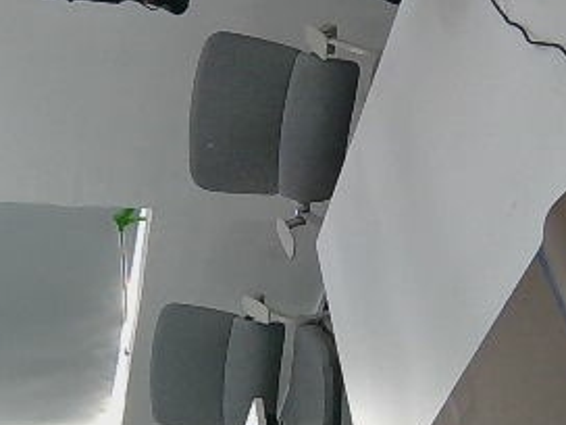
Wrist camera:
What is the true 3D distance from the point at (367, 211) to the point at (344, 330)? 0.23 metres
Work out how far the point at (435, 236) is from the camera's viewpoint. 1.30 metres
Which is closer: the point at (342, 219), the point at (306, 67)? The point at (342, 219)
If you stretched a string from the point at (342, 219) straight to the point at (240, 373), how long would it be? 1.49 metres
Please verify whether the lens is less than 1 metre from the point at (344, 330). No
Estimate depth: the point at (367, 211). 1.57 metres
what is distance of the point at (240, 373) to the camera 3.09 metres
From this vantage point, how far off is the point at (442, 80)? 1.30 metres
